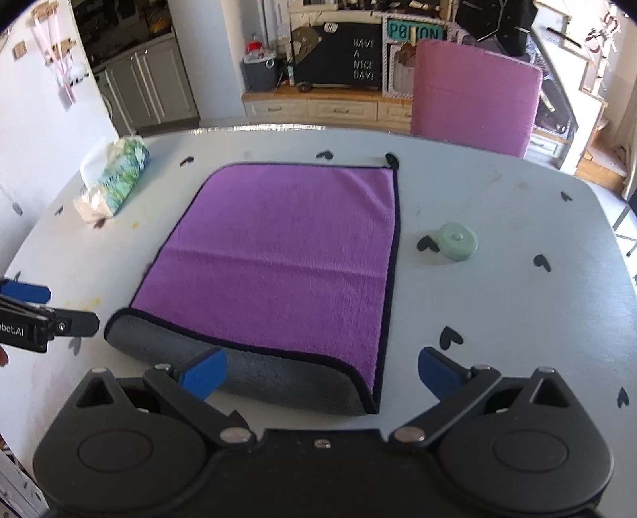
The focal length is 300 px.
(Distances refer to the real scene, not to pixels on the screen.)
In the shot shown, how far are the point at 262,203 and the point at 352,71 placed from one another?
176.5 cm

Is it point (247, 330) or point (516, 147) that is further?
point (516, 147)

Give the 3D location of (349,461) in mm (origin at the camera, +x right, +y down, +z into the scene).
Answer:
(5, 36, 49)

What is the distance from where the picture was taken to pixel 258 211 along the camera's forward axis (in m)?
0.370

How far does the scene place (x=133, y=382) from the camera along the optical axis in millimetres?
77

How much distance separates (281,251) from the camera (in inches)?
13.01

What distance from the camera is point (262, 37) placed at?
1.694 meters

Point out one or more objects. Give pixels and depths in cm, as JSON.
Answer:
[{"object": "teal sign", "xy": [414, 29], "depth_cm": 120.2}, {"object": "pale green disc", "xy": [456, 241], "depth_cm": 31.1}, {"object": "black board", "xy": [339, 55], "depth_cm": 152.8}, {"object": "pink chair", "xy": [473, 97], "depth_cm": 126.8}]

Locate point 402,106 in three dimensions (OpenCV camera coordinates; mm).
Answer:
(508, -1109, 1663)

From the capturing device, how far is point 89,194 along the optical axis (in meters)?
0.363

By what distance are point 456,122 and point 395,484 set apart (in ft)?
5.914

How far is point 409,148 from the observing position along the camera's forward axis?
1.449 ft

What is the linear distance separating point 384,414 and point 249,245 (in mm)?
234

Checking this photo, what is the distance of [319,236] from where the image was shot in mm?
339

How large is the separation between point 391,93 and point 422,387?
1924 mm

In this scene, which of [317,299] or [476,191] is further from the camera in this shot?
[476,191]

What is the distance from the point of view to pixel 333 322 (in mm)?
279

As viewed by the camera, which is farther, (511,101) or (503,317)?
(511,101)
